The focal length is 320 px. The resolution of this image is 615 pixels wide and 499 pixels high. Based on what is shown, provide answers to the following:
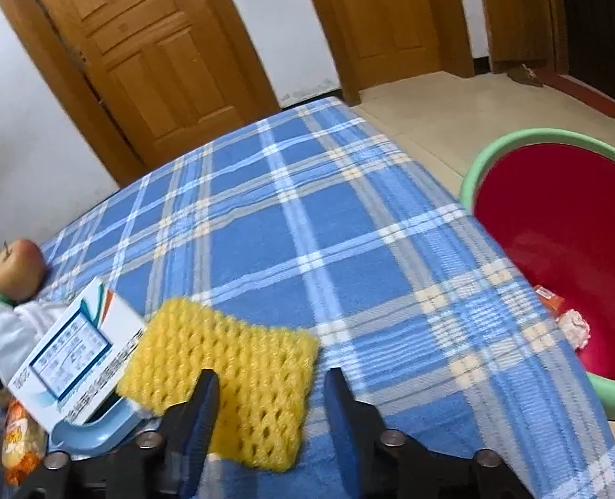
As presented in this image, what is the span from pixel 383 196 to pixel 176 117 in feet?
6.122

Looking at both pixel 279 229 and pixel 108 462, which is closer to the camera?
pixel 108 462

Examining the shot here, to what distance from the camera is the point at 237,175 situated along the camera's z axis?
274mm

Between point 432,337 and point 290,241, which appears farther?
point 290,241

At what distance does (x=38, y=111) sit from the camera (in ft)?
3.685

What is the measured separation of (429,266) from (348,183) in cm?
9.0

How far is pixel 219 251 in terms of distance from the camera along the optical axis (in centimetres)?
20.5

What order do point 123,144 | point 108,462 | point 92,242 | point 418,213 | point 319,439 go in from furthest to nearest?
point 123,144 → point 92,242 → point 418,213 → point 319,439 → point 108,462

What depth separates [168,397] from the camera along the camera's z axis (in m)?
0.111

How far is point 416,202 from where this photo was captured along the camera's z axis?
187 millimetres

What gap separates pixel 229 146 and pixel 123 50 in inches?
66.91

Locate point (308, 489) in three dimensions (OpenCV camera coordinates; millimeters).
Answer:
(2, 86, 94)

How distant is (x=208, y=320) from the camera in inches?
5.27

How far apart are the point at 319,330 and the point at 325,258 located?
4.4cm

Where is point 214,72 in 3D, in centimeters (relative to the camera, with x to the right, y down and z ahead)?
(-48.5, -101.2, 156.9)

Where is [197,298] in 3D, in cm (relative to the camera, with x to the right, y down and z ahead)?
(-6.4, 2.8, 18.0)

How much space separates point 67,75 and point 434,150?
5.862ft

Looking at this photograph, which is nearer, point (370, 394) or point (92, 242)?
point (370, 394)

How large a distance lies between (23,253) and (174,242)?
0.201 metres

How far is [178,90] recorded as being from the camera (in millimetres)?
1588

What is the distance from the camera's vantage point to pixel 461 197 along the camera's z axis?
0.215 metres

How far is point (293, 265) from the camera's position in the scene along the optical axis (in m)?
0.178

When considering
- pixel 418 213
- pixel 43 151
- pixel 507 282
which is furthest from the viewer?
pixel 43 151
